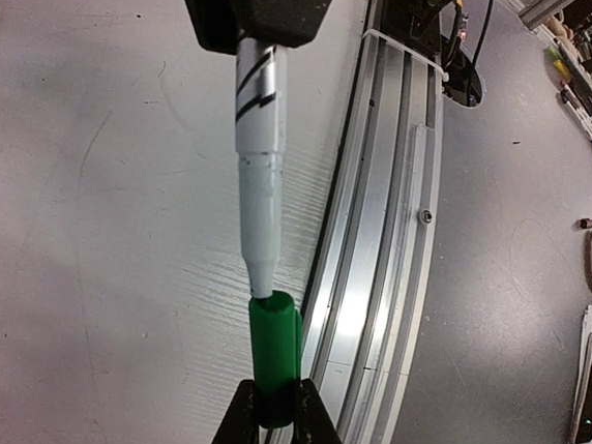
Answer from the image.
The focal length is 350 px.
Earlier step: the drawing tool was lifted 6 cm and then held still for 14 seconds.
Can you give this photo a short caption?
Marker held upright above a workbench
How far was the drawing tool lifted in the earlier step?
6 cm
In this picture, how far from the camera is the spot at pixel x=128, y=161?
About 212 millimetres.
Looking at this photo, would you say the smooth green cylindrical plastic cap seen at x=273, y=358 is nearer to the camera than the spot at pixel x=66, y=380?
Yes
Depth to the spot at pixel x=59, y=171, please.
Roughly 193 millimetres.
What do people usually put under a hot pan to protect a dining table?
A trivet or heatproof mat
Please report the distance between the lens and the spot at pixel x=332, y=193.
262 millimetres, roughly.
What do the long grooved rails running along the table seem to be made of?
They seem to be made of a silvery metal, such as aluminium.
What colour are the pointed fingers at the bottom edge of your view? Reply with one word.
Black
